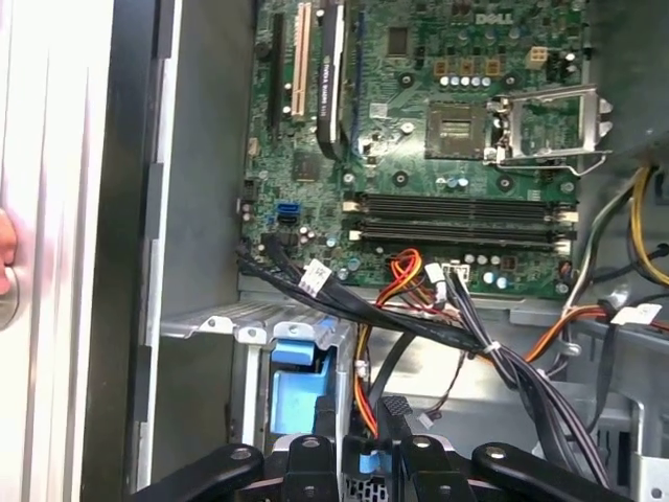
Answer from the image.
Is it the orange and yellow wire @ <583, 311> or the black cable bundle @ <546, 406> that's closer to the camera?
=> The black cable bundle
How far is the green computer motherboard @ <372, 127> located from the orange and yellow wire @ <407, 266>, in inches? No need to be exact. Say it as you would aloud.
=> Four inches
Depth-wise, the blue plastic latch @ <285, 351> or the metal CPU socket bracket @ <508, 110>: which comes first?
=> The blue plastic latch
